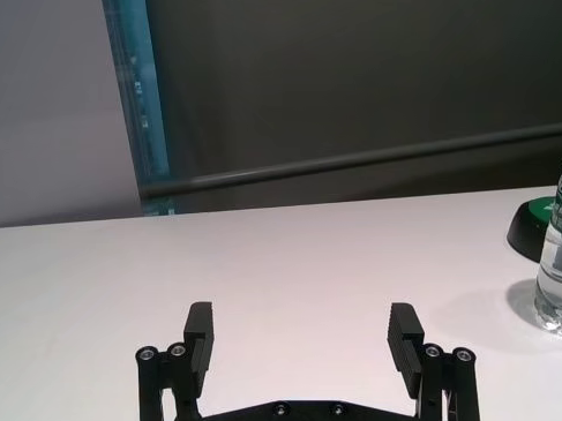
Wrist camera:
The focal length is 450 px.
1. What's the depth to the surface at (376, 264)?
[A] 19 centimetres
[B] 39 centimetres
B
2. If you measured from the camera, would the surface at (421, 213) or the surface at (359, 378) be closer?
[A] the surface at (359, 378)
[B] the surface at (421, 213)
A
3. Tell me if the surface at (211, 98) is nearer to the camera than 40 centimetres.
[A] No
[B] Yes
A
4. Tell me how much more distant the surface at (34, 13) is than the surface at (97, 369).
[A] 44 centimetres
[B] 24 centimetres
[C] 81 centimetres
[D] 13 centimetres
D
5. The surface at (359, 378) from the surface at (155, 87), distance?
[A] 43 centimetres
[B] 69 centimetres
B
